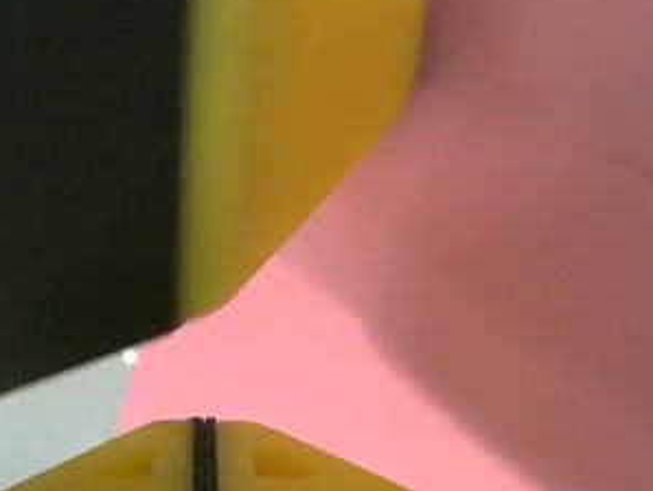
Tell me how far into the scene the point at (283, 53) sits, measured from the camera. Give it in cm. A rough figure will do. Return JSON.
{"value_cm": 7}
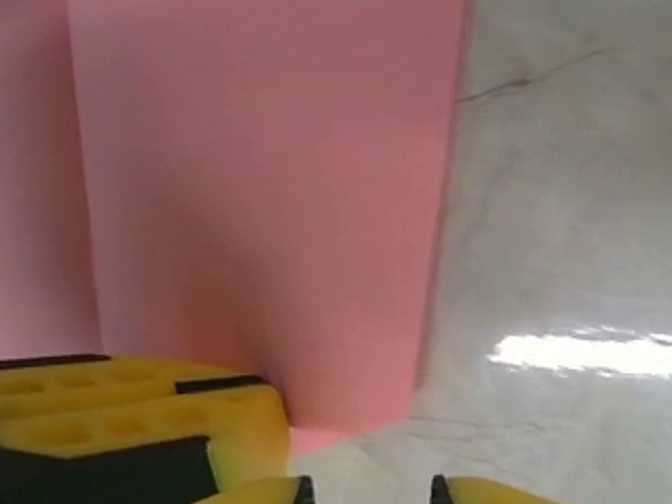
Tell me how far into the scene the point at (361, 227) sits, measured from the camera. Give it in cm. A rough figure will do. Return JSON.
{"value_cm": 15}
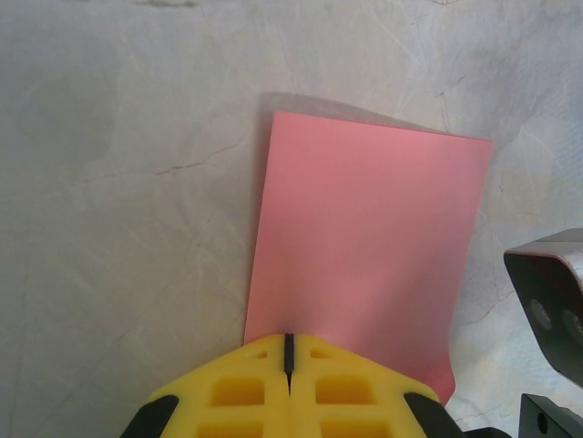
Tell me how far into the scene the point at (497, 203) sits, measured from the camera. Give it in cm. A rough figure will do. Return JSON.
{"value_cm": 14}
